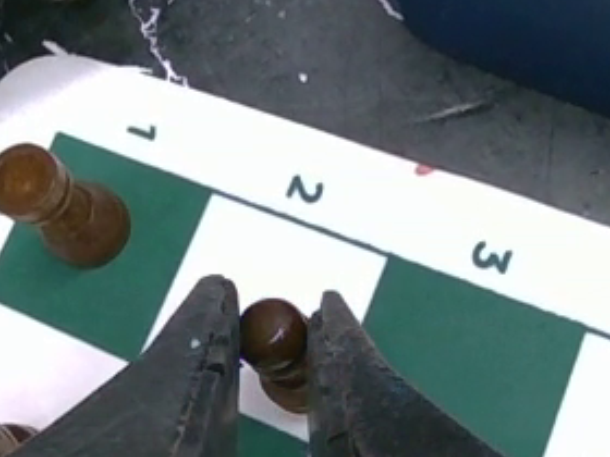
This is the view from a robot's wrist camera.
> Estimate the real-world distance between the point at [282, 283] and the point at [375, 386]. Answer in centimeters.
7.6 centimeters.
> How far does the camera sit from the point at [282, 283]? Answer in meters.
0.176 meters.
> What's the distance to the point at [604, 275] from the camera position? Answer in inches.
6.5 inches.
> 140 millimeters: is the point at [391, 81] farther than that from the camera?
Yes.
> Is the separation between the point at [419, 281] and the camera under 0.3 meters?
Yes.
